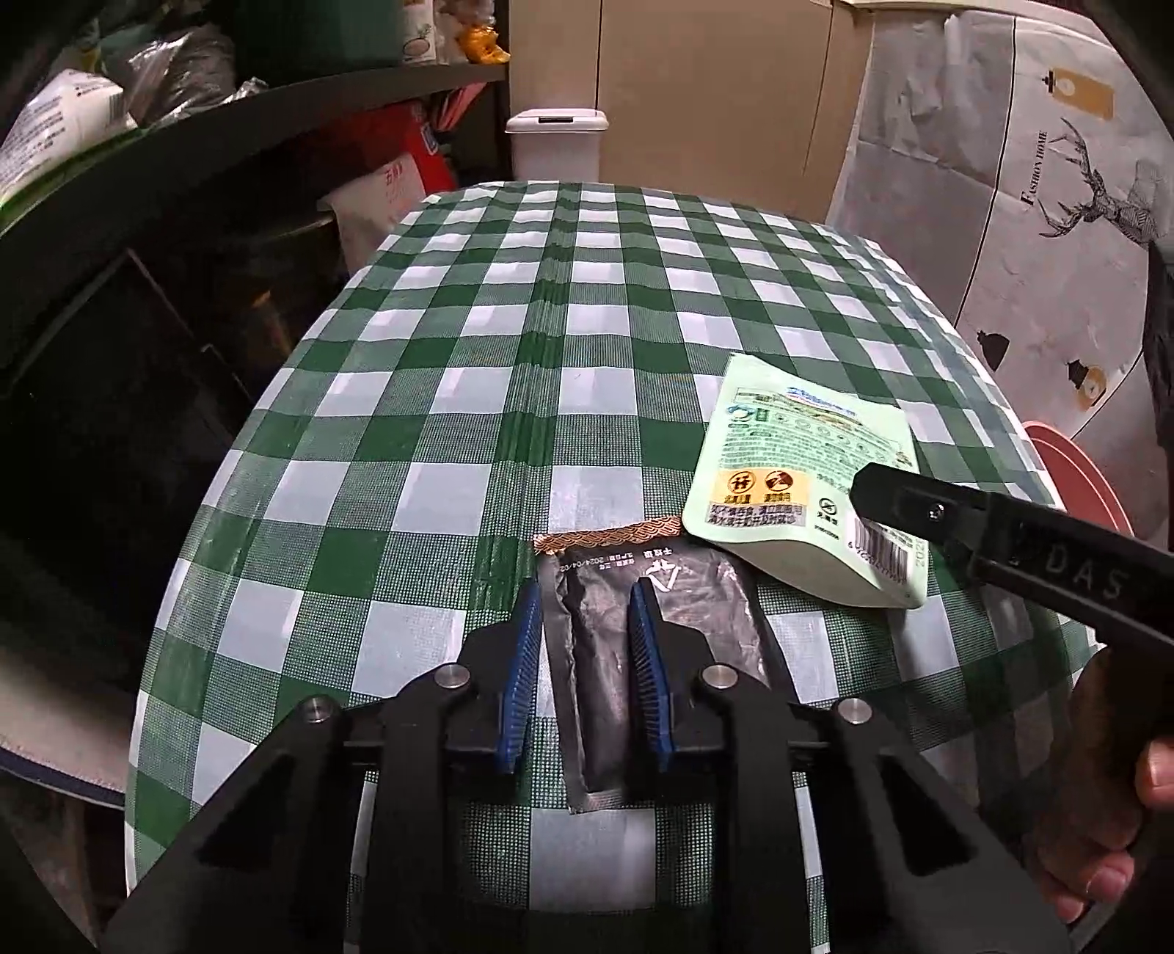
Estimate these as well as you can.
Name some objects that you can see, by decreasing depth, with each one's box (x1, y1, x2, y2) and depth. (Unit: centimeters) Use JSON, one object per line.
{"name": "white plastic bin", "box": [506, 109, 608, 182], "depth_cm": 68.5}
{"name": "red bag", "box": [296, 101, 456, 194], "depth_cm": 42.9}
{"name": "white plastic package", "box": [318, 153, 427, 275], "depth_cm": 38.0}
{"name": "light green pouch", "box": [682, 355, 929, 608], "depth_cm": 15.2}
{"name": "black plastic pouch", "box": [536, 518, 795, 812], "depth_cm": 13.5}

